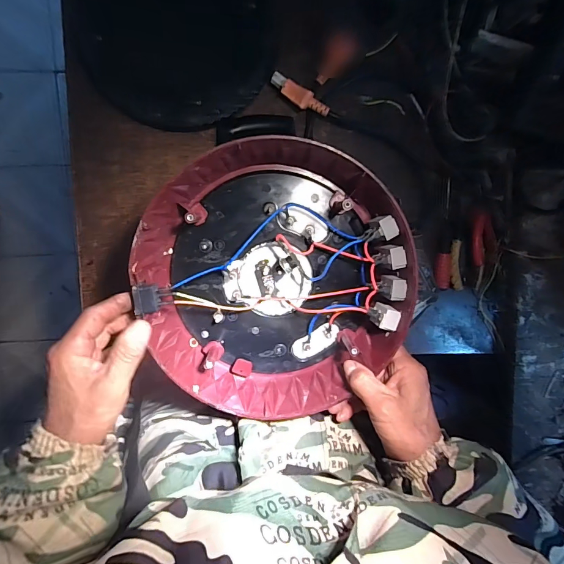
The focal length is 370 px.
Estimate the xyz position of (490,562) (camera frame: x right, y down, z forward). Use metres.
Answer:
(0.133, 0.179, 0.238)

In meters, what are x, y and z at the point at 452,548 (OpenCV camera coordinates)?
(0.104, 0.162, 0.227)

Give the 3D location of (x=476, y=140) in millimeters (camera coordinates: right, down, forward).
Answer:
(271, -198, 522)

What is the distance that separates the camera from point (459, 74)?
53.3cm

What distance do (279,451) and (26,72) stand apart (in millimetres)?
1434

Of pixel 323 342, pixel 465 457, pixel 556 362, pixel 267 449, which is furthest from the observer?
pixel 556 362

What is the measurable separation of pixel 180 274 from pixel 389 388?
240 mm

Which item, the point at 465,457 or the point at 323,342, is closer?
the point at 465,457

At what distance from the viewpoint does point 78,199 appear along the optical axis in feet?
1.651

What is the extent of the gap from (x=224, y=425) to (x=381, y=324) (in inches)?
8.10

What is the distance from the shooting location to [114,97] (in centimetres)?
49.6

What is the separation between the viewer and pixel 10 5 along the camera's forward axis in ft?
3.821

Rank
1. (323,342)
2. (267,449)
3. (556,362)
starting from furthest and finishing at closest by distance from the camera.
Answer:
(556,362) > (323,342) > (267,449)

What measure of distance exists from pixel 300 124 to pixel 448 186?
23.5cm

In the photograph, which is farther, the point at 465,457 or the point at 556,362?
the point at 556,362

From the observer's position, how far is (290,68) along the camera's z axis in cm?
51.3

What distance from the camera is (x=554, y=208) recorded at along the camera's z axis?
551mm

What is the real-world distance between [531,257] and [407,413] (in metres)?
0.378

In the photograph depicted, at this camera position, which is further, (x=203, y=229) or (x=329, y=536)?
(x=203, y=229)

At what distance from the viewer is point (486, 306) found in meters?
0.600

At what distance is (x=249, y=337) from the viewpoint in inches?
15.88

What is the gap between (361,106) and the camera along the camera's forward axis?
21.02 inches

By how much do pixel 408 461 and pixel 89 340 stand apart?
30.1cm
